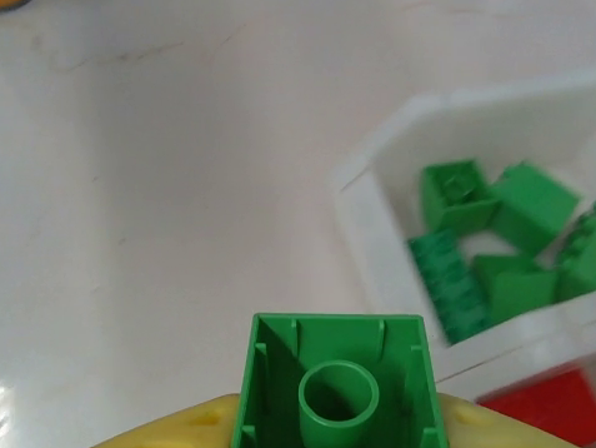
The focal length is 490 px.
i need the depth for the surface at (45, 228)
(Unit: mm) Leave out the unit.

275

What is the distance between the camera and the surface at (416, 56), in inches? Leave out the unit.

13.9

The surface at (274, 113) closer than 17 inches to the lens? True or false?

True.

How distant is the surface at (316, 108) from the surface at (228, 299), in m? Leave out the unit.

0.142

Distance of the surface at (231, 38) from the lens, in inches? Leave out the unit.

13.9

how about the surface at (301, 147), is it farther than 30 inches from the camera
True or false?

False.

